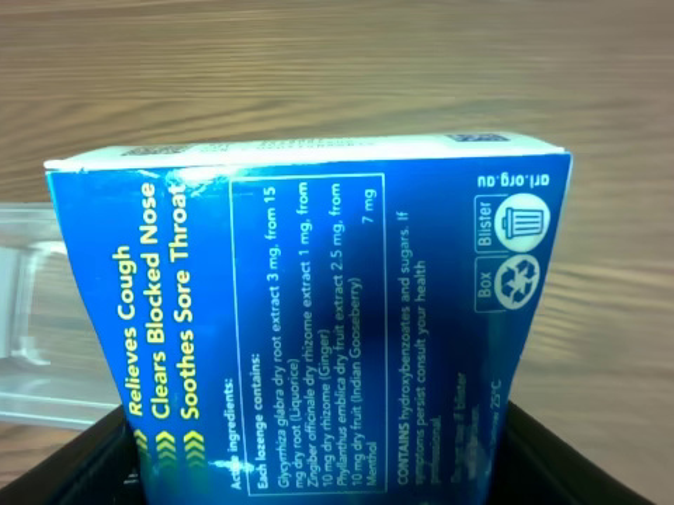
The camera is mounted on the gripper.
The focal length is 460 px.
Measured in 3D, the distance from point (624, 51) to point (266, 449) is 39 cm.
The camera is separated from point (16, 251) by 39 cm.
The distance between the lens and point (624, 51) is 34 cm.
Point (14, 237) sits 39 cm from the camera.
